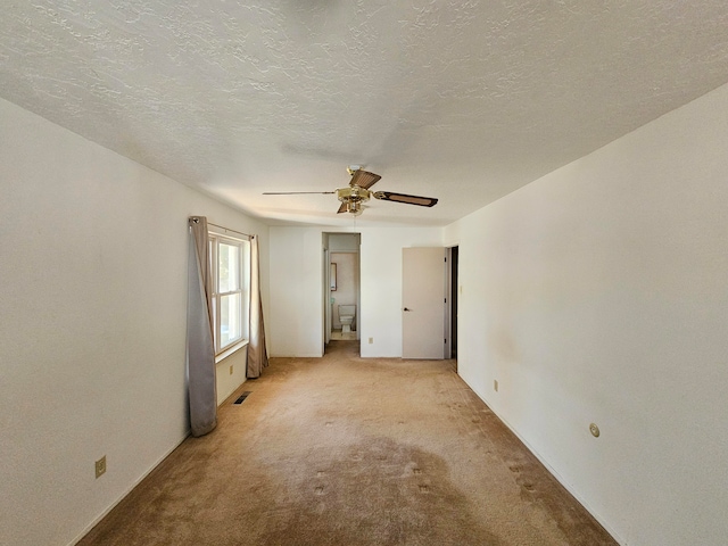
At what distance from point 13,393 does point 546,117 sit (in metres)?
2.77

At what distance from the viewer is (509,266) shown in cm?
286

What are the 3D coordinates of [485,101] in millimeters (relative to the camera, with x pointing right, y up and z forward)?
(525, 742, 1274)

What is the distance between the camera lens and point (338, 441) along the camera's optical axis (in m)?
2.57

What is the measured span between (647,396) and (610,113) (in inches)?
54.5

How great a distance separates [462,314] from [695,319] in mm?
2932

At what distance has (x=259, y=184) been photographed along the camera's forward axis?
8.32 ft

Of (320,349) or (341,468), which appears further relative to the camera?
(320,349)

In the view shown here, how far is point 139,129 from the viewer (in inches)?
61.7

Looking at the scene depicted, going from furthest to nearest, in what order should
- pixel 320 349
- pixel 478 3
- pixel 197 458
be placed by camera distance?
1. pixel 320 349
2. pixel 197 458
3. pixel 478 3

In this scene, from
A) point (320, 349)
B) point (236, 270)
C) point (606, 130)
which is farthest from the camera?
point (320, 349)

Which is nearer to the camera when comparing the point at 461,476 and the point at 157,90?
the point at 157,90

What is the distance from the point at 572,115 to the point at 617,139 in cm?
49

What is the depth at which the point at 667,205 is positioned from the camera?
1376mm

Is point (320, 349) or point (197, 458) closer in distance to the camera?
point (197, 458)

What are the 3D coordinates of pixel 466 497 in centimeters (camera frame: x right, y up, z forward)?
(68, -149, 195)

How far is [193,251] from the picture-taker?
2680 mm

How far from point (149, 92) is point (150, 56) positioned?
0.27 m

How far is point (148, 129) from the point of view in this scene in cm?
156

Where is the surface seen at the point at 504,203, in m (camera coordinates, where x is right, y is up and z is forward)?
(1.41, 0.70, 2.96)

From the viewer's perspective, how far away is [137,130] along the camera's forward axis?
5.18 feet

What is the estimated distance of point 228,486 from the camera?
2.04 meters

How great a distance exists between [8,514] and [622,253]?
322 cm
